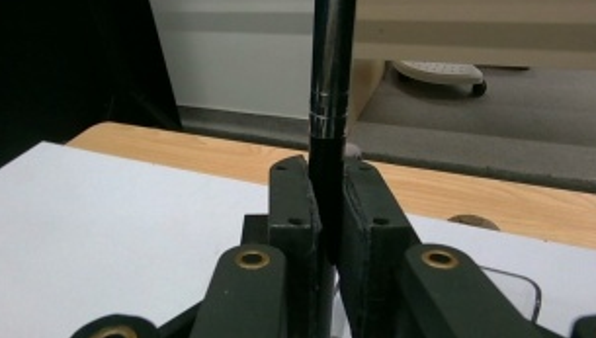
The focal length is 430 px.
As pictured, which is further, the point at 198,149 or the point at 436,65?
the point at 436,65

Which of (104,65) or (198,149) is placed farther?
(104,65)

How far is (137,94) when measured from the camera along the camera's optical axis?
1.531 metres

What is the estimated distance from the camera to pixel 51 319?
32.4 centimetres

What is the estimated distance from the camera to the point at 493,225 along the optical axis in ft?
1.258

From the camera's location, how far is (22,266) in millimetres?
374

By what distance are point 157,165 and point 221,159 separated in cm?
7.7

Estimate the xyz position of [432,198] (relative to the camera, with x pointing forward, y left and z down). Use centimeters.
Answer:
(42.3, -13.2, 2.9)

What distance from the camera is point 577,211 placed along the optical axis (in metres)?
0.386

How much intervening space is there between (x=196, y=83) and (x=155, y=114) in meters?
0.239

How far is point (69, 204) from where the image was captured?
0.447m

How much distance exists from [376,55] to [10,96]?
3.727 ft

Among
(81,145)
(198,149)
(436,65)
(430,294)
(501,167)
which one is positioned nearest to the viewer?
(430,294)

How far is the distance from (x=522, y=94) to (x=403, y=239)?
191.8 cm

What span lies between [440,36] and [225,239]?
116.1 cm

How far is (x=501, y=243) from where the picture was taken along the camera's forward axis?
340 mm

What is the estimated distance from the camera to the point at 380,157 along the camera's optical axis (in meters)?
1.502

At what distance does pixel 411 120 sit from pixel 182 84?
0.941 meters

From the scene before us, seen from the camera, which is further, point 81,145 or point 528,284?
point 81,145

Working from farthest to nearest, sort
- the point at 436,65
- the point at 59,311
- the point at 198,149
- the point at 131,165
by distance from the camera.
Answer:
the point at 436,65 > the point at 198,149 > the point at 131,165 > the point at 59,311

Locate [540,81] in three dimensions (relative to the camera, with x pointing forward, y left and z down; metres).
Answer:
(1.833, -1.029, -0.374)

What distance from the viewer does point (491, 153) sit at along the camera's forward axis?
4.769ft

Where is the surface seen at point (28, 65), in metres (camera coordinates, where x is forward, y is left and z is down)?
(1.225, 0.805, -0.309)
